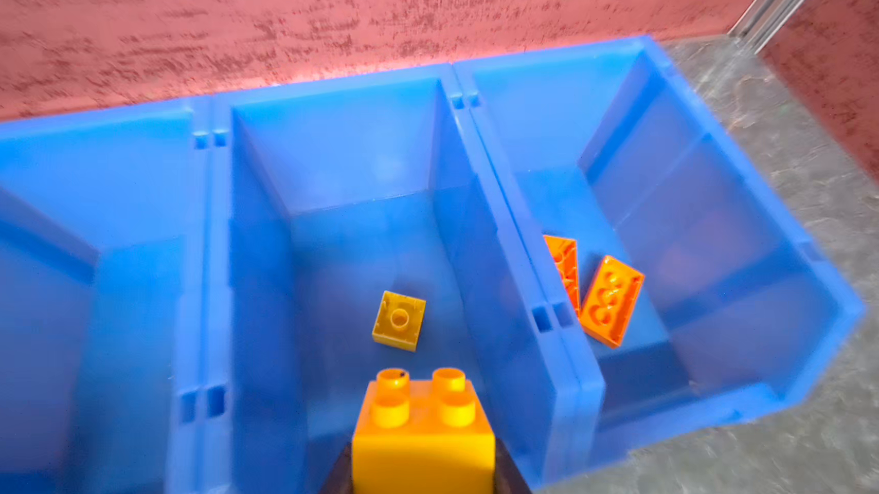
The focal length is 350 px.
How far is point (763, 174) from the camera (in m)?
0.351
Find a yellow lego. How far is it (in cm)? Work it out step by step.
Pixel: (424, 438)
Edge pixels: (352, 470), (494, 470)
Size in the image = 494 - 352 = 142 px
Physical size ≈ 3.2 cm
Distance from the camera = focal length · physical size / size in the image = 350 · 3.2 / 142 = 7.9 cm
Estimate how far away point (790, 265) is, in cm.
18.4
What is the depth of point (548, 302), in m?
0.162
